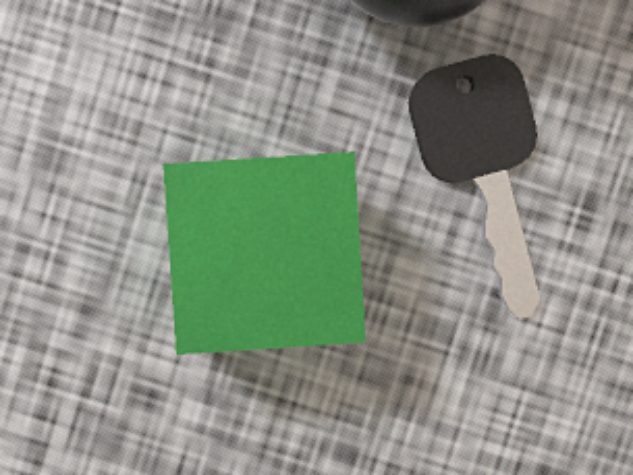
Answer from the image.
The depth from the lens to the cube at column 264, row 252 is 15.4 cm.
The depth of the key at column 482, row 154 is 19.1 cm.
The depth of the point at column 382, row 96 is 19.2 cm.
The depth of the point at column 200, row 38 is 18.9 cm.
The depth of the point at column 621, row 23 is 19.7 cm.
